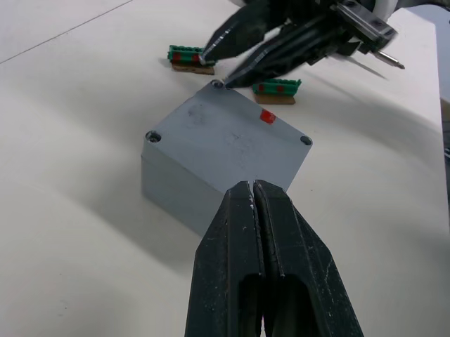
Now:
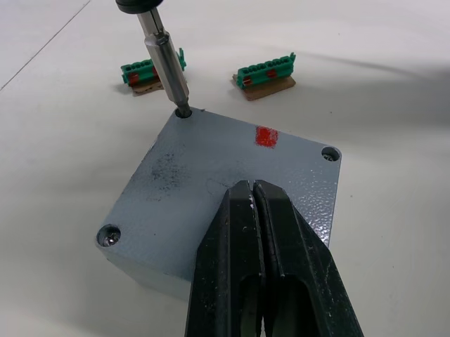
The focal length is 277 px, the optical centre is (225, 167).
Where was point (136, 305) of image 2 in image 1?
[141, 205]
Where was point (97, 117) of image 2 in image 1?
[140, 76]
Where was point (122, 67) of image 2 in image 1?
[170, 46]
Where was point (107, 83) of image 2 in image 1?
[154, 55]
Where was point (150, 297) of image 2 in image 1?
[152, 203]
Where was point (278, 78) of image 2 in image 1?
[283, 95]
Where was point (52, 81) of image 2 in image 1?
[110, 38]
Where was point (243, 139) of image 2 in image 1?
[252, 113]
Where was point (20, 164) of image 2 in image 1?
[74, 89]
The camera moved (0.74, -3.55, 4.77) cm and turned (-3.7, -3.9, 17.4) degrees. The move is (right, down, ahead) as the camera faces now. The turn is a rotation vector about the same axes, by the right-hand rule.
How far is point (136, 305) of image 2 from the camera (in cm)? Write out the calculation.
Same point in image 1: (141, 205)
Lens distortion: small
Without the rotation = (141, 205) rotated by (3.7, 3.9, -17.4) degrees = (174, 207)
Disparity in y = 207 − 305 = -98 px
Pixels from centre = 207 − 167 = 40 px
Depth = (focal length × move down − pixels from centre × move ahead) ÷ disparity = (277 × (-3.55) − 40 × 4.77) ÷ (-98) = (-983.35 − 190.8) ÷ (-98) = -1174.15 ÷ (-98) = 12.0 cm
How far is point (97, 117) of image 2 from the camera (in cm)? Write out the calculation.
Same point in image 1: (140, 76)
Lens distortion: small
Without the rotation = (140, 76) rotated by (3.7, 3.9, -17.4) degrees = (133, 85)
Disparity in x = 133 − 97 = 36 px
Pixels from centre = 133 − 225 = -92 px
Depth = (focal length × move right − pixels from centre × move ahead) ÷ disparity = (277 × 0.74 − (-92) × 4.77) ÷ 36 = (204.98 − (-438.84)) ÷ 36 = 643.82 ÷ 36 = 17.9 cm
